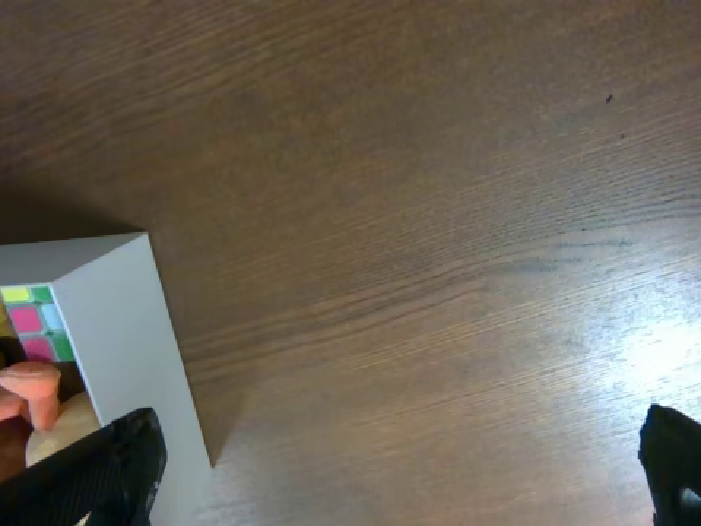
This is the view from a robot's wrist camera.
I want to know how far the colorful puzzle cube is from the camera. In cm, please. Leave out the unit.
26.0
